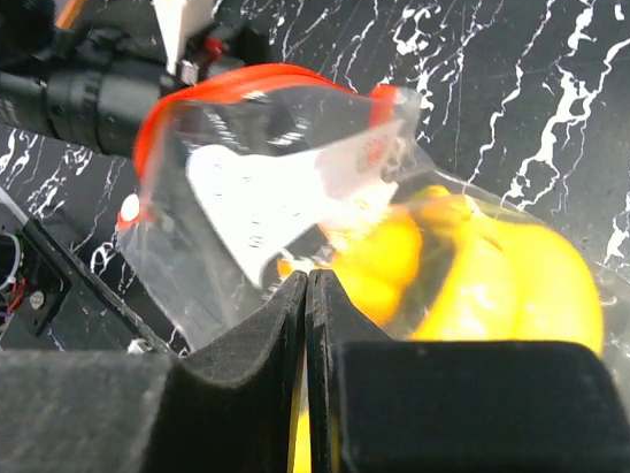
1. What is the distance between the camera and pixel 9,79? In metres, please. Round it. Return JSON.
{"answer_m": 0.22}
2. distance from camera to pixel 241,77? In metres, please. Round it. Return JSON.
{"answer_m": 0.18}
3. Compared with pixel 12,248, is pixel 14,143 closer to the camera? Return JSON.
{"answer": false}
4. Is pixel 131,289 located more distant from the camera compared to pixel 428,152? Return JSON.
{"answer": true}
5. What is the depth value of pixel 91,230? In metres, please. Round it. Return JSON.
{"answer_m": 0.48}
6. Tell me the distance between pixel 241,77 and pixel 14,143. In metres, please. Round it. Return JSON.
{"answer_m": 0.55}
